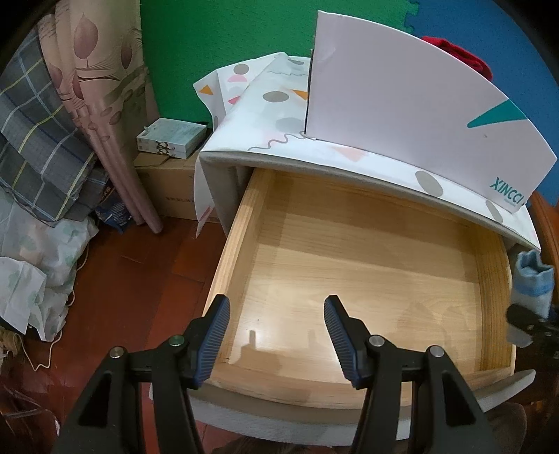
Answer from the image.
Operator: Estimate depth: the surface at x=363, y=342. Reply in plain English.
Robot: Depth: 7.7cm.
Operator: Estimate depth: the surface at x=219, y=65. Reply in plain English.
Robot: Depth: 39.7cm.
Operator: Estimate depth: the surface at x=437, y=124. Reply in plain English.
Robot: Depth: 11.9cm.
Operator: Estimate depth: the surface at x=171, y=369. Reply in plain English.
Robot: Depth: 6.0cm.
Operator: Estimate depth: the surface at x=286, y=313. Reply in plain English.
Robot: Depth: 23.5cm.
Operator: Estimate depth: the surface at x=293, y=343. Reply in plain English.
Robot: Depth: 21.9cm.
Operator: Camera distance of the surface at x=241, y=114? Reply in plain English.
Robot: It's roughly 19.3cm from the lens.
